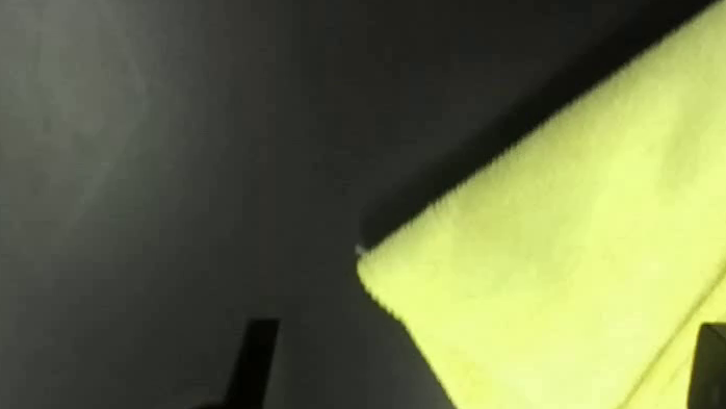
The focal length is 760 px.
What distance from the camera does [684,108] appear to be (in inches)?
7.62

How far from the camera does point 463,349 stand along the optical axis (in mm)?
235

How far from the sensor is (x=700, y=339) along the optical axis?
0.520ft

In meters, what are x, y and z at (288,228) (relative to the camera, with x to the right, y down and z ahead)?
(-0.023, 0.008, 0.236)

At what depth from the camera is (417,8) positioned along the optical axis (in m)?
0.200

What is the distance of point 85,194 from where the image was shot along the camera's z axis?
24.6cm

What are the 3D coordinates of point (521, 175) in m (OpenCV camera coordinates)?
(0.043, -0.008, 0.208)

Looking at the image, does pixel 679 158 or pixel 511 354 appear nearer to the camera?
pixel 679 158

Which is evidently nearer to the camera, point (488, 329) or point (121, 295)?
point (488, 329)

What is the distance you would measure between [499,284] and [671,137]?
61 mm

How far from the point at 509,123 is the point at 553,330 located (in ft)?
0.211

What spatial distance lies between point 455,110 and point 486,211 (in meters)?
0.030

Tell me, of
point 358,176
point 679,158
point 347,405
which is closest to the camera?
point 679,158

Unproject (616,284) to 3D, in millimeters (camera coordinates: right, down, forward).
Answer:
(71, 23, 216)

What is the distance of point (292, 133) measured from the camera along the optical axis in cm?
22.2

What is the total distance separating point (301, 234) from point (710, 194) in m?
0.116

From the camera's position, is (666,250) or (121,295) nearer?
(666,250)

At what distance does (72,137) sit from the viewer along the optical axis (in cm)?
23.8

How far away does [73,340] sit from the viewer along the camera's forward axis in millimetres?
272

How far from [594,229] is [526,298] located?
0.029m

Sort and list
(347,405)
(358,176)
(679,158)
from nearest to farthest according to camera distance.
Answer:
(679,158)
(358,176)
(347,405)

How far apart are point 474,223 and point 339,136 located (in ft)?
0.150

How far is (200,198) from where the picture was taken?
9.38 inches
